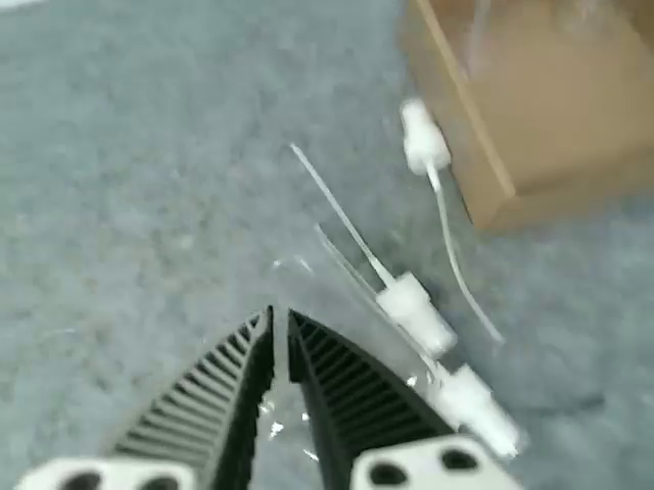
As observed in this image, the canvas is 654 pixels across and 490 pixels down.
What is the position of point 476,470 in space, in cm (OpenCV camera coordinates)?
(2.4, 3.5, 7.3)

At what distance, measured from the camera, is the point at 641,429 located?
222mm

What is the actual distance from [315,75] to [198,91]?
0.079 metres

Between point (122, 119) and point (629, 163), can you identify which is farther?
point (122, 119)

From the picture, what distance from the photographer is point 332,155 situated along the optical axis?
11.17 inches

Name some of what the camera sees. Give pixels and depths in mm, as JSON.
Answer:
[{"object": "spray tops", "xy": [414, 306], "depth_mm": 232}]

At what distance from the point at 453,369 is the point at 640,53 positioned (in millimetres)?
232

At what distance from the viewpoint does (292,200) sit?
0.276 m

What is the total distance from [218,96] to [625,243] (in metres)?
0.260

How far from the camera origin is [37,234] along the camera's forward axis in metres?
0.285

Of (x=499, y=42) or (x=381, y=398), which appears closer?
(x=381, y=398)

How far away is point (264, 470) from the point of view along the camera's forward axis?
22.9 cm

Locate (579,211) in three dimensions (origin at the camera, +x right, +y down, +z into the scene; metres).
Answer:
(0.140, -0.020, 0.255)

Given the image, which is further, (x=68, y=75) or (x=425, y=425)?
(x=68, y=75)

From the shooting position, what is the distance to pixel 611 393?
22.8 cm

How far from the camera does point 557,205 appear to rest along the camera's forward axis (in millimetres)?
231

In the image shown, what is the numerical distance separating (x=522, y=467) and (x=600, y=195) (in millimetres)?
139

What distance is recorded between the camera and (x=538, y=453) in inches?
8.76
